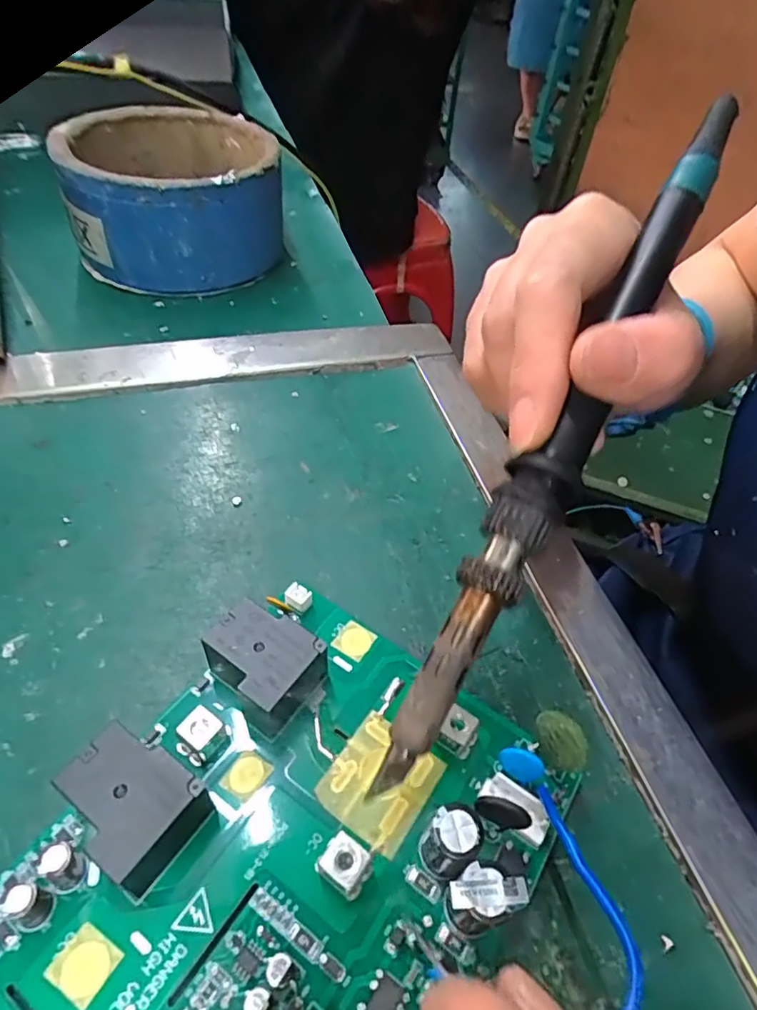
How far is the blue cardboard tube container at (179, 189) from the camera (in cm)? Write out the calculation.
Endpoints: (61, 198), (282, 198)
Actual size ~ 13.0 cm
Size in pixels = 282 - 61 = 221 px
Focal length ~ 570 px
Distance from the camera = focal length * actual size / size in pixels = 570 * 13.0 / 221 = 33.5 cm
